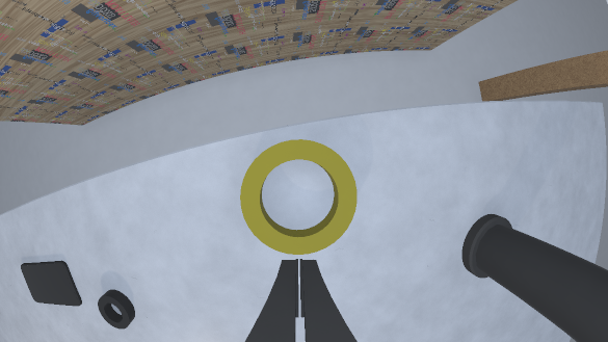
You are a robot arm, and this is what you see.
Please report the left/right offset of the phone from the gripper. Left 39.7 cm
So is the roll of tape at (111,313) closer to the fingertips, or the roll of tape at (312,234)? The roll of tape at (312,234)
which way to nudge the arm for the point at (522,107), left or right Right
